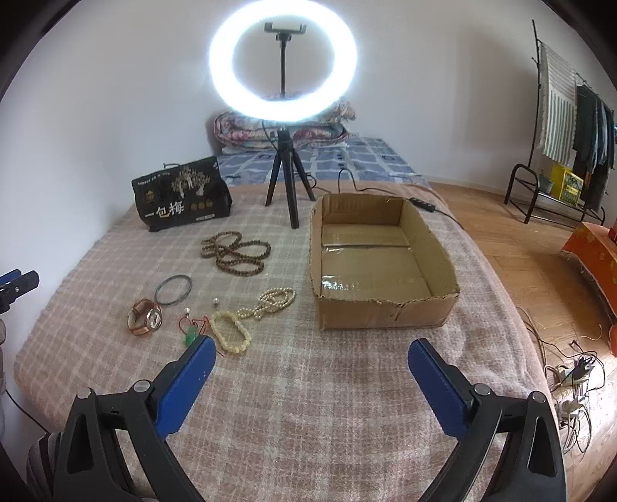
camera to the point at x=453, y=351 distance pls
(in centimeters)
approx. 23.7 centimeters
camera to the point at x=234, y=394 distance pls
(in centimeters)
approx. 21.6 centimeters
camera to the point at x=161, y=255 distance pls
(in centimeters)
approx. 41.8 centimeters
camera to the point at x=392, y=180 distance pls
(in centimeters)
approx. 71.2 centimeters
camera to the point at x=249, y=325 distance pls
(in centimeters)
approx. 28.6 centimeters
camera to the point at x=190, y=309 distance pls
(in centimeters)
approx. 30.7 centimeters
